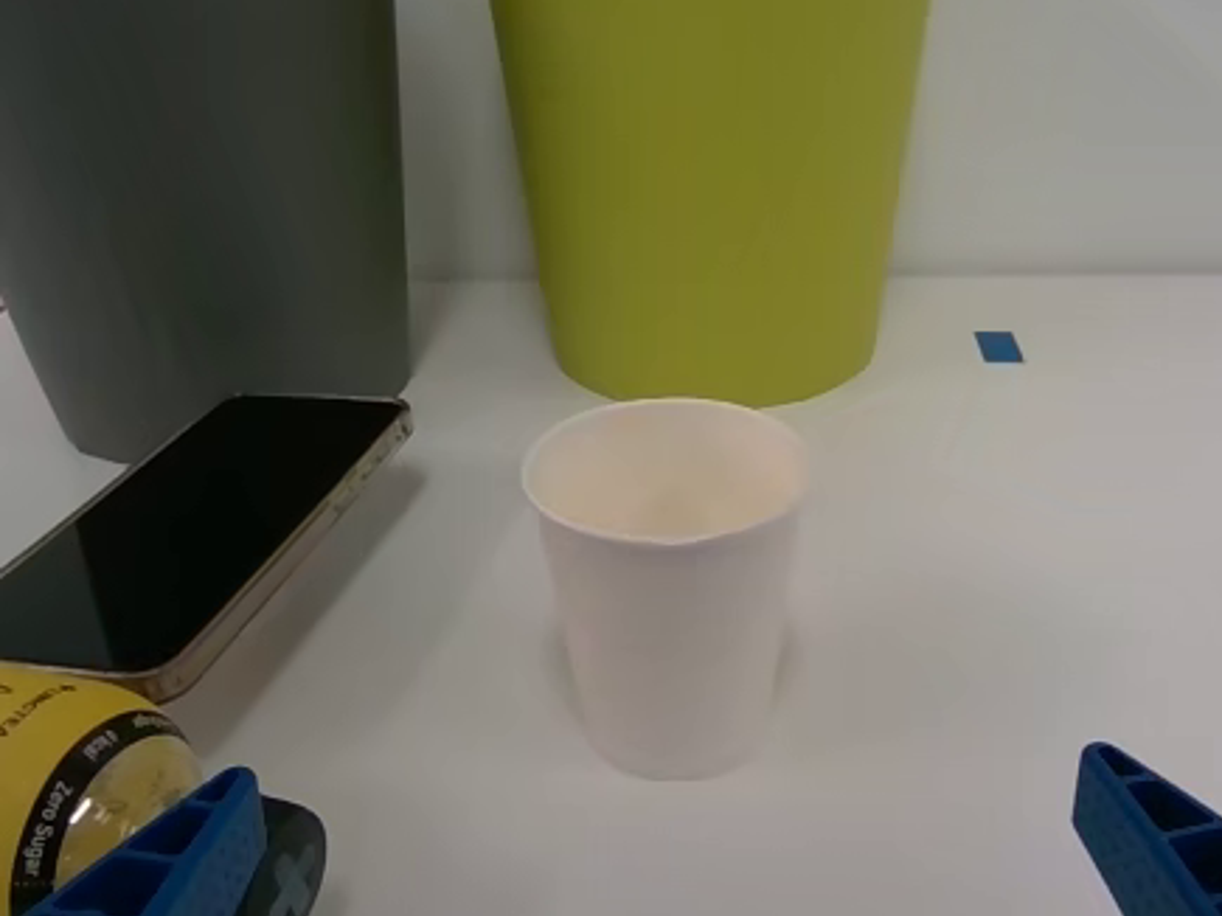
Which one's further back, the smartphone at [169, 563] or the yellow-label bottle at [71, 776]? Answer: The smartphone is more distant.
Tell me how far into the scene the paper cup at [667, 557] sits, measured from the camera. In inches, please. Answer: It's 9.6 in away.
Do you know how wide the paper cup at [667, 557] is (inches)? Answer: Best guess: 2.2 in.
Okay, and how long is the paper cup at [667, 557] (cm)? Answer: Looks like 10.1 cm.
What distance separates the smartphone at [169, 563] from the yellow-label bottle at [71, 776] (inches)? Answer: approx 4.3 in
